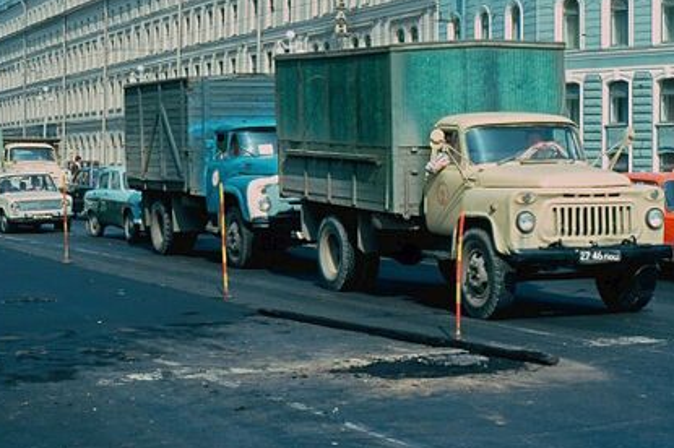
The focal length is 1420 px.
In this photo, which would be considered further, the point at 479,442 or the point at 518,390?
the point at 518,390

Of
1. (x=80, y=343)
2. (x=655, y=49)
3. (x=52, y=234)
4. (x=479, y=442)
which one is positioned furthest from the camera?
(x=655, y=49)

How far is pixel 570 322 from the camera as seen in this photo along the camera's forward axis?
16.0 m

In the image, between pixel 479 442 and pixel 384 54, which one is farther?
pixel 384 54

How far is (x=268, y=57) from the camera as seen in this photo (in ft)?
251

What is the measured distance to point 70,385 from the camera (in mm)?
11581

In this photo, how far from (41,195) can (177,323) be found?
21.6m

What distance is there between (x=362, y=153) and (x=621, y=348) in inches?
237

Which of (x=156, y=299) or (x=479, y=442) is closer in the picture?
(x=479, y=442)

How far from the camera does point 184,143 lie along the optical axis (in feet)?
84.6

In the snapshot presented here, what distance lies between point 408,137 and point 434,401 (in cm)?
775

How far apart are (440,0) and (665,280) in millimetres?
40553

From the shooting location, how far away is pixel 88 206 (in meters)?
34.7

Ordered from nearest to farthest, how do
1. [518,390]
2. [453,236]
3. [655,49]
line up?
[518,390], [453,236], [655,49]

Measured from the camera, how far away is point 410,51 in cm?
1798

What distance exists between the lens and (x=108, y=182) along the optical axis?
33.9 metres

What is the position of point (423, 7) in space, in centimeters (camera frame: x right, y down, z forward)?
(377, -950, 6233)

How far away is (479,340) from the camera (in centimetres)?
1410

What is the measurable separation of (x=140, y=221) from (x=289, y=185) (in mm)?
10022

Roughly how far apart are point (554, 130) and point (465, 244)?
2.01 metres

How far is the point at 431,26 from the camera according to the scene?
62.0m

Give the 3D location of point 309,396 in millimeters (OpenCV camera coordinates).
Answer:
(-211, 1316, 10891)

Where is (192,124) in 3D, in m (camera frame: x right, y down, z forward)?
(-2.63, -1.82, 25.85)
